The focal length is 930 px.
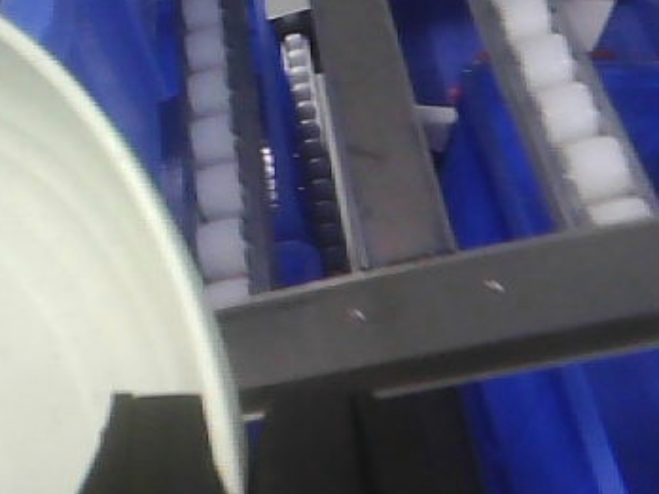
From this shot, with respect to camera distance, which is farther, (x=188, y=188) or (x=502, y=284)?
(x=188, y=188)

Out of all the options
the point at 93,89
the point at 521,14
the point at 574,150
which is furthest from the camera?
the point at 521,14

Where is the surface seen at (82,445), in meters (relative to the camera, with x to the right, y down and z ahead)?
(-0.039, 0.032, 0.148)

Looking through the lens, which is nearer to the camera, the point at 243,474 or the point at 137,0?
the point at 243,474

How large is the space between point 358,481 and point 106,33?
33.8cm

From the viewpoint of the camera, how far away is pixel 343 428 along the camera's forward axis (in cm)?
10.6

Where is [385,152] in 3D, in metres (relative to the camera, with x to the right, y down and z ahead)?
(0.026, -0.043, 0.430)

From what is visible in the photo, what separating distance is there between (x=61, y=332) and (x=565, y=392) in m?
0.59

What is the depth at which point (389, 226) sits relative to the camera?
1.350ft

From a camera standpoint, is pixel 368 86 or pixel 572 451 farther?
pixel 572 451

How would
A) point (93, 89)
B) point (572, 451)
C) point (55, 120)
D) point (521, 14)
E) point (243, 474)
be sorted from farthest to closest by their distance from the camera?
point (572, 451), point (521, 14), point (93, 89), point (55, 120), point (243, 474)

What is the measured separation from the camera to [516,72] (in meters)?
0.47

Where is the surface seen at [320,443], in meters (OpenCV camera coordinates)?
(-0.001, 0.021, 0.103)

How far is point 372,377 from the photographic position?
386 mm

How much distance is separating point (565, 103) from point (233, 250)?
172mm

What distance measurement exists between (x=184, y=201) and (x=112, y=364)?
0.33 metres

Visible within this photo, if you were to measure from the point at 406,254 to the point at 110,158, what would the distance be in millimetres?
282

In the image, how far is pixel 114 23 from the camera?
41.7cm

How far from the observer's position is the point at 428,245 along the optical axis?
0.41 m

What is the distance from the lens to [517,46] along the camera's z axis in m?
0.48

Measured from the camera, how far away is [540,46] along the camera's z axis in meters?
0.48

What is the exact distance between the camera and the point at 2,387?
6.07 inches

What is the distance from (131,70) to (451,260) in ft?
0.58
